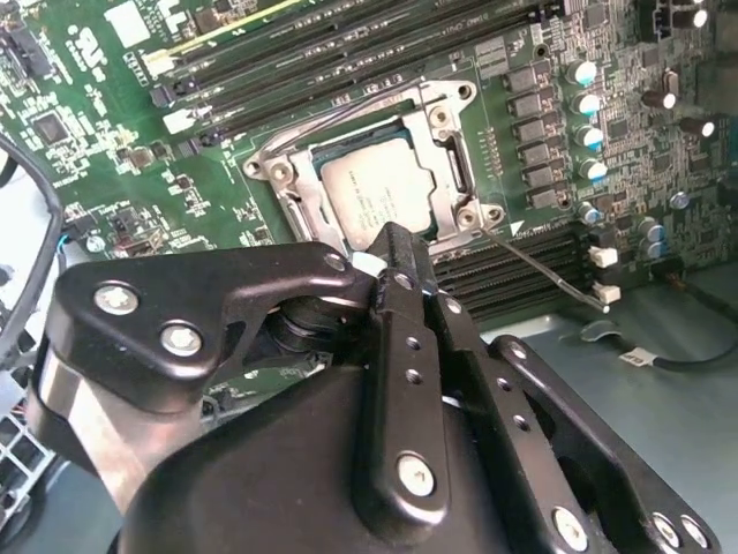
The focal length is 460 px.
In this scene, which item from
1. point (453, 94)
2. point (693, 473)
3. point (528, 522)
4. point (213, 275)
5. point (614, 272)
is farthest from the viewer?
point (614, 272)

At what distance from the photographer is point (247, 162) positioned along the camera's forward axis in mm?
199

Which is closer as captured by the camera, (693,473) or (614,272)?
(693,473)

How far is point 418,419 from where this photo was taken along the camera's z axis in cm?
7.3

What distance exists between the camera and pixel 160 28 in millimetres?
175

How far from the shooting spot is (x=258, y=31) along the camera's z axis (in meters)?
0.17

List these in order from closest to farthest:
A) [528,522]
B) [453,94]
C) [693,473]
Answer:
[528,522] → [693,473] → [453,94]

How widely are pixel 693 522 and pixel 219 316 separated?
0.308 feet

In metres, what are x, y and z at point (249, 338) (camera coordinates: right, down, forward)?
(-0.025, 0.014, 0.097)

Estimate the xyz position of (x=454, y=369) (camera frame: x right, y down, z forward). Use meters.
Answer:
(0.019, 0.021, 0.102)

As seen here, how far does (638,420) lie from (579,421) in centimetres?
9.9

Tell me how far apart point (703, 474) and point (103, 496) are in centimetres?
26.9

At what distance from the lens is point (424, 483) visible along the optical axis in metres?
0.06

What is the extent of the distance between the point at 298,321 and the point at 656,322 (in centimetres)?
18.2

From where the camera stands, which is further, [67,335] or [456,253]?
[456,253]

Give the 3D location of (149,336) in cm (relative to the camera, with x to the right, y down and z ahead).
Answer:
(-3.2, 0.9, 6.7)

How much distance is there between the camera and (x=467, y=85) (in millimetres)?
185

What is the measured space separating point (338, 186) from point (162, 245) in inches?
3.61

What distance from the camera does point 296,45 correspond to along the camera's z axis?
17.5 centimetres

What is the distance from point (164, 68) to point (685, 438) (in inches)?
9.14

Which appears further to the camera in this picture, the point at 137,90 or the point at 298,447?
the point at 137,90

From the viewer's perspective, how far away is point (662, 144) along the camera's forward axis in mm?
197

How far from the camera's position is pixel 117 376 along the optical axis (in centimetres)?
6.6
